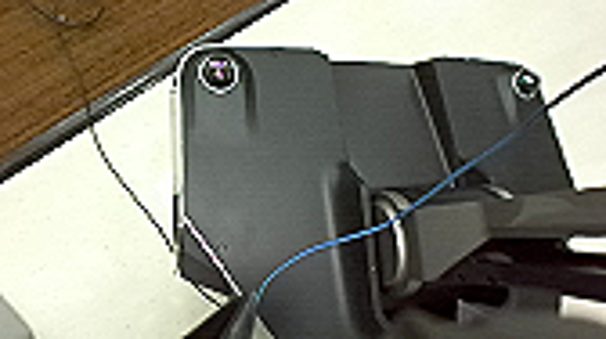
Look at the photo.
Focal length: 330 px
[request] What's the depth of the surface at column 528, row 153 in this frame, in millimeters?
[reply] about 571 millimeters
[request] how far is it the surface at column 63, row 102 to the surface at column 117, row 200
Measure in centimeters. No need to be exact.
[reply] about 22 centimeters
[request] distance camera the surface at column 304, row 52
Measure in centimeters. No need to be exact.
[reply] about 48 centimeters
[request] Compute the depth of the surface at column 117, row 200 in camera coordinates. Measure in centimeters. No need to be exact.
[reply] about 65 centimeters
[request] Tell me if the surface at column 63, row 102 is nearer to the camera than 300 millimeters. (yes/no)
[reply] no
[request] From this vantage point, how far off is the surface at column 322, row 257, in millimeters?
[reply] about 414 millimeters
